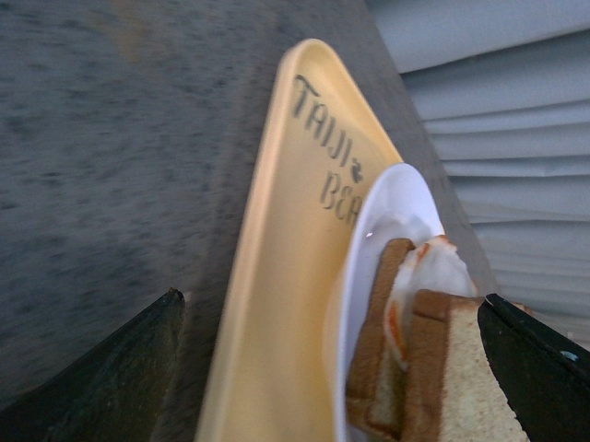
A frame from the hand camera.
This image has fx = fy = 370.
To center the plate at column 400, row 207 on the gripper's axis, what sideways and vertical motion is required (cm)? right 5.6 centimeters, down 3.3 centimeters
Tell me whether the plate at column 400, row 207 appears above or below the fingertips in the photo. above
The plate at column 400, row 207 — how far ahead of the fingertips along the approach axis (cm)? 12.2 centimeters
